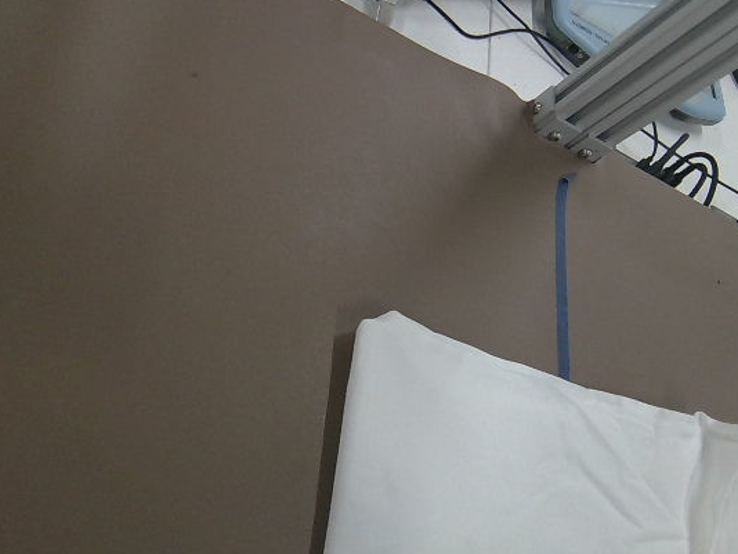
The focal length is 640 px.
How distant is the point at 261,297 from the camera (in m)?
0.328

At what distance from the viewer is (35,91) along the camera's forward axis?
30.6cm

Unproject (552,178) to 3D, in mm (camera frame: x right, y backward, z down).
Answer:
(139, -488, -74)

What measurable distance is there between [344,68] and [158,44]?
0.122 m

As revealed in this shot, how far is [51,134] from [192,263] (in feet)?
0.295

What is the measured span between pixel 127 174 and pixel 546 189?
301mm

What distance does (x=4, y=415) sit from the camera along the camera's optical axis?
25.3 centimetres

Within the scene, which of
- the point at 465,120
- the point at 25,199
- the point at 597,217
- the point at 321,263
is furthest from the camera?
the point at 597,217

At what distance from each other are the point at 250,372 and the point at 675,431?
31.2 centimetres

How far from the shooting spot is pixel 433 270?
0.395m

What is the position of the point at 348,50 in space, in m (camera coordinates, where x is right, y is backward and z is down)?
(-0.013, -0.426, -0.152)

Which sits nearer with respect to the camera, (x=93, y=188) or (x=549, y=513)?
(x=93, y=188)

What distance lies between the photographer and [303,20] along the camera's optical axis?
0.415 m

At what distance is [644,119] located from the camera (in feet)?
1.528

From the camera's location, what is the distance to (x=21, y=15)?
0.316m

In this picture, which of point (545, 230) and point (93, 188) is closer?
point (93, 188)

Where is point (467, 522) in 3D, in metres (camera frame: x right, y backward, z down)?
(0.052, -0.343, 0.130)

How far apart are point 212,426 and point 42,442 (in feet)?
0.229

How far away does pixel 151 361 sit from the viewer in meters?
0.290

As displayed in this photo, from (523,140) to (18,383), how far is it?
375 mm

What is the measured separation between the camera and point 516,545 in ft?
1.161

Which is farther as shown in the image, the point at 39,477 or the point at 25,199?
the point at 25,199

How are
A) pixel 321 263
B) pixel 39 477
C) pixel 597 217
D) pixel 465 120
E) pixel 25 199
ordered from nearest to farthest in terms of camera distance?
1. pixel 39 477
2. pixel 25 199
3. pixel 321 263
4. pixel 465 120
5. pixel 597 217
